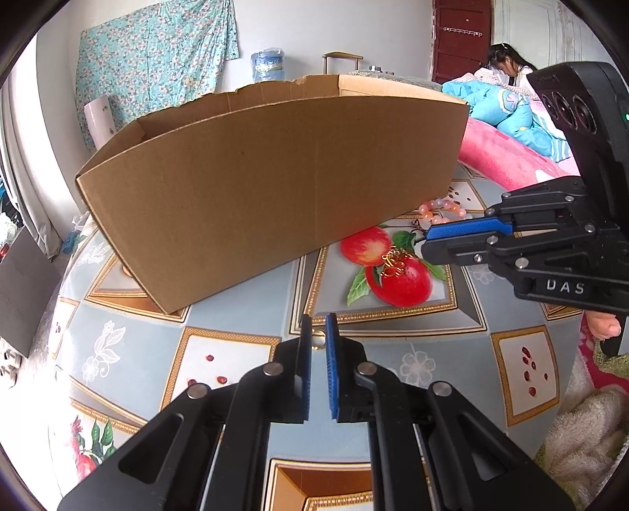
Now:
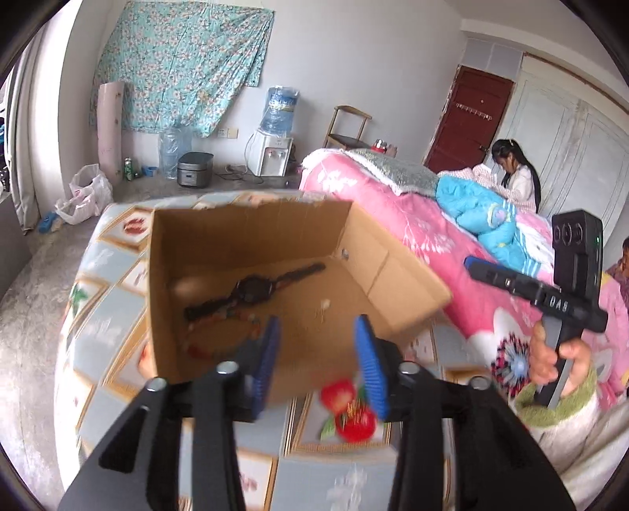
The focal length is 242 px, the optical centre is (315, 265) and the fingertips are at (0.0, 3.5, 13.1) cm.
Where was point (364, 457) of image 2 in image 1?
[422, 329]
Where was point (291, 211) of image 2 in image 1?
[274, 91]
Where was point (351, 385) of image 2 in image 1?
[382, 231]
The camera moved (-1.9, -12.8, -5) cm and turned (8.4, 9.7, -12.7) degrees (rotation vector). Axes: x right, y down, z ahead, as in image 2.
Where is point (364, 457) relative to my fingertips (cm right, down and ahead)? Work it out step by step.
Same point in image 1: (422, 329)
Lens distortion: too large to triangulate
Depth by eye: about 18.7 cm
Right of the camera: about 5.0 cm
Down from the camera: about 19.8 cm
From the fingertips = (right, down, depth) - fingertips = (5.0, 19.8, 18.7) - (0.0, 3.5, 13.1) = (5.0, 16.3, 5.6) cm
Between the fingers? no
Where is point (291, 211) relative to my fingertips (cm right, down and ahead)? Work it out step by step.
Same point in image 1: (274, 91)
Lens distortion: too large to triangulate
Depth by eye: about 32.9 cm
Right of the camera = (x - centre x) * depth / focal length = (291 - 315) * 32.9 / 242 = -3.3 cm
Down from the camera = (y - centre y) * depth / focal length = (211 - 265) * 32.9 / 242 = -7.3 cm
From the fingertips = (right, down, depth) - fingertips = (-3.3, -7.3, 32.9) - (0.0, 3.5, 13.1) = (-3.3, -10.8, 19.8) cm
Between the fingers? no
